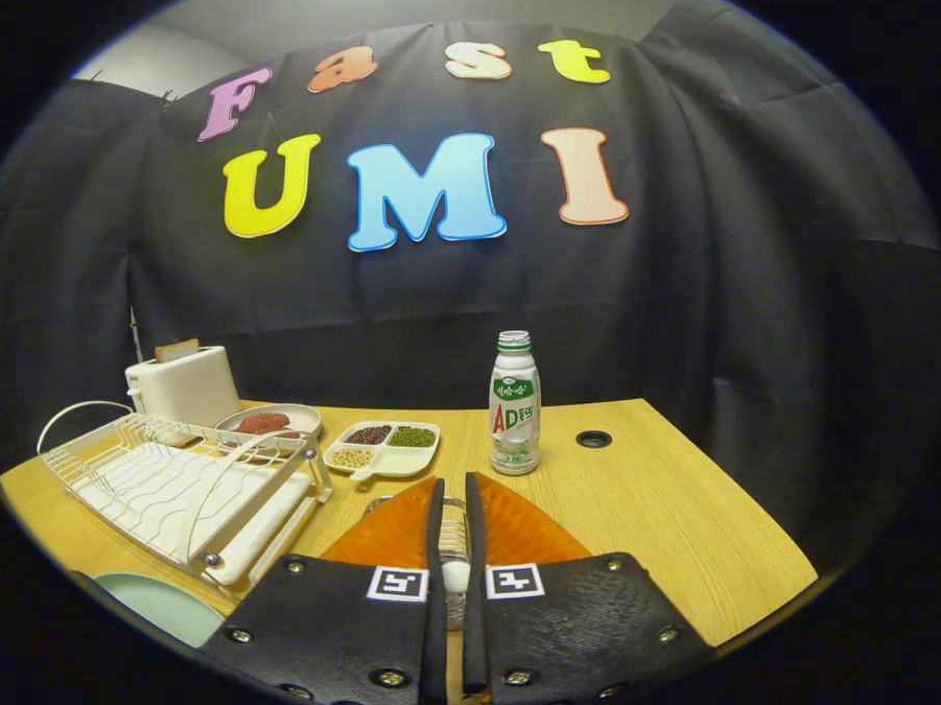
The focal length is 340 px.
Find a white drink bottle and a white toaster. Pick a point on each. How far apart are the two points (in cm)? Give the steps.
White drink bottle: at (516, 402), depth ≈ 36.4 cm
White toaster: at (183, 383), depth ≈ 44.3 cm
Gap in the image plane ≈ 53.9 cm
Depth gap = 44.3 - 36.4 = 7.9 cm
Straight-line distance = √(gap in the image plane² + depth gap²) = √(53.9² + 7.9²) = 54.5 cm
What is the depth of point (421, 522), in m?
0.098
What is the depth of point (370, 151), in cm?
66.1
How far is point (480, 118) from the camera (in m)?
0.633
